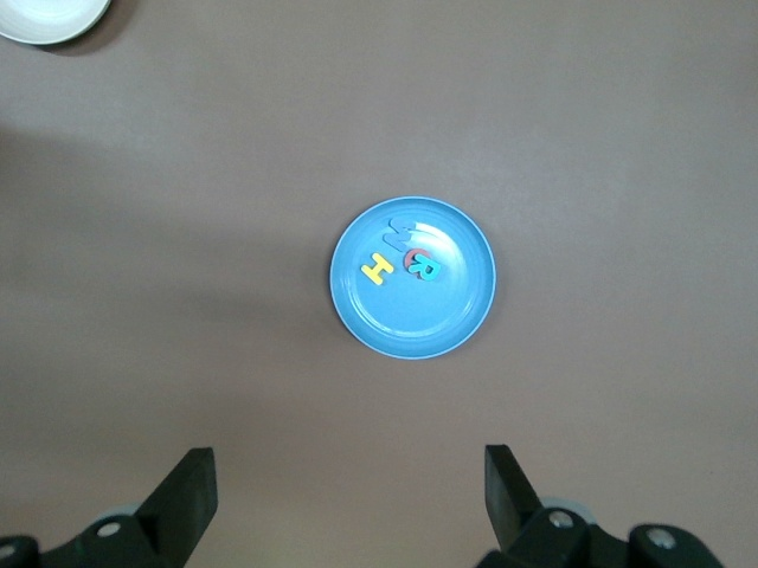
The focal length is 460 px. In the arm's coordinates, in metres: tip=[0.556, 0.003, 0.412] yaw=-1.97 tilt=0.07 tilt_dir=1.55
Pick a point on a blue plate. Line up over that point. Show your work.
Blue plate: pixel (411, 277)
Where the gripper would land: (391, 286)
Offset right in the image: about 0.024 m
Offset up in the image: about 0.011 m
Image right, in the arm's axes = (cos(yaw), sin(yaw)) = (cos(-1.97), sin(-1.97)) = (-0.389, -0.921)
Image up, in the arm's axes = (-sin(yaw), cos(yaw)) = (0.921, -0.389)
Move = offset right * image right + offset up * image up = 0.024 * (-0.389, -0.921) + 0.011 * (0.921, -0.389) = (0.001, -0.026) m
New position = tip + move = (0.556, 0.003) + (0.001, -0.026) = (0.557, -0.023) m
Distance to move = sqrt(0.001^2 + (-0.026)^2) = 0.026 m
Lined up to begin with (within 0.02 m)? 0.026 >= 0.02, so no
